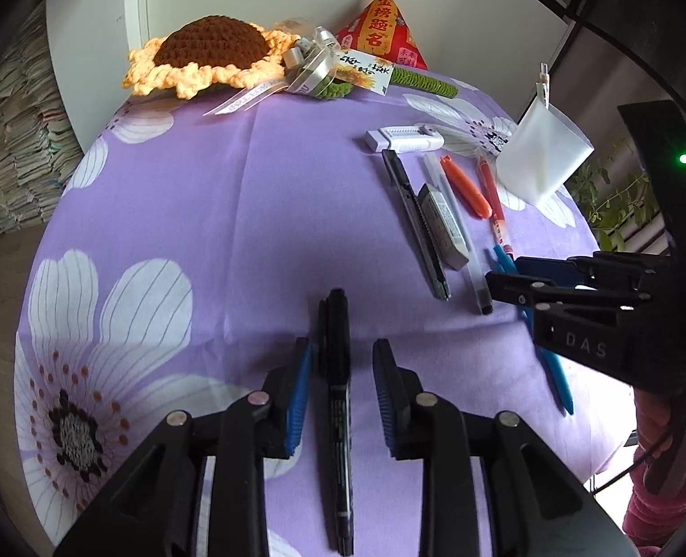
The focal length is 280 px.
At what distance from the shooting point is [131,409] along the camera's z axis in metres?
0.094

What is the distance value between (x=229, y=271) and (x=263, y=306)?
1.10 inches

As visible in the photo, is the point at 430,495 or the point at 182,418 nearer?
the point at 430,495

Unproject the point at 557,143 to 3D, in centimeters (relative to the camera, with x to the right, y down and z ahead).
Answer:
(18.8, -11.9, 16.5)

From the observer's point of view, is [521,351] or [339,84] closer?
[521,351]

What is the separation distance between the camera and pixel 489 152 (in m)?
0.262

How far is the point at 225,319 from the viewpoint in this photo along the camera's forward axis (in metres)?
0.127

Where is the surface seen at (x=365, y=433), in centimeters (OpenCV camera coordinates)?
(1.1, 7.3, 11.5)

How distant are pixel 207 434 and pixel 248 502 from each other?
0.033 m

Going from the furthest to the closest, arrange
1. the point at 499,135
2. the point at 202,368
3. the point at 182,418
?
1. the point at 499,135
2. the point at 202,368
3. the point at 182,418

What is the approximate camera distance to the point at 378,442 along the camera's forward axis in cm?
11.4

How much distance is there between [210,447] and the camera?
63mm

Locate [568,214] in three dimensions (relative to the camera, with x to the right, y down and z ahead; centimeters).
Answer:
(27.9, -7.9, 24.8)

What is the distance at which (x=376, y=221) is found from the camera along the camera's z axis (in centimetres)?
17.4

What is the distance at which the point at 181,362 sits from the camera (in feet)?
0.369

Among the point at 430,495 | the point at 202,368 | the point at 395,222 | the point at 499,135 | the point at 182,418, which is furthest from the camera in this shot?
the point at 499,135

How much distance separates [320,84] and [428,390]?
0.261 m

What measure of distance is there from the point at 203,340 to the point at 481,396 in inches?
6.01

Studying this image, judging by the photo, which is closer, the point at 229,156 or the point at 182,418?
the point at 182,418

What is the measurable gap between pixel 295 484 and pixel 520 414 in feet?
0.449

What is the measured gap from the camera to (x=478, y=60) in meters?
0.483

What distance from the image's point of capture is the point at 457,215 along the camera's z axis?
0.610 ft

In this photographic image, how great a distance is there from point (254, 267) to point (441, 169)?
0.169 metres
